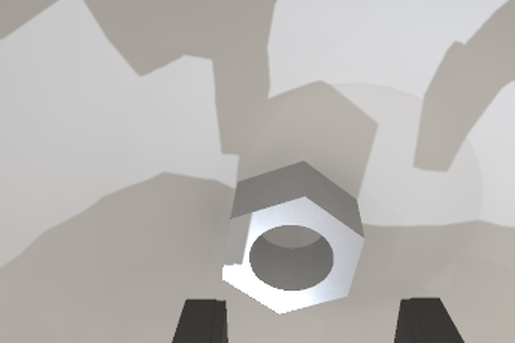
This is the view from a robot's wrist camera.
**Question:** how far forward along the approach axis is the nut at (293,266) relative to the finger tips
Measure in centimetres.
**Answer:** 2.2 centimetres.

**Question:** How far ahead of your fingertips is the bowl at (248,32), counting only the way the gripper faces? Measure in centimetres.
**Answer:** 2.0 centimetres.

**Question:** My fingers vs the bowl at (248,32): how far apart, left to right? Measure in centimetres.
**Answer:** 1.3 centimetres left.

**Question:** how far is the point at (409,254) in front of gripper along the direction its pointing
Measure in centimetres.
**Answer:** 2.8 centimetres.

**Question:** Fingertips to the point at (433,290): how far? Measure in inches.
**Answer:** 1.9 inches.

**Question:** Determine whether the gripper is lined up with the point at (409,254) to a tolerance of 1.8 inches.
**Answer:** Yes.

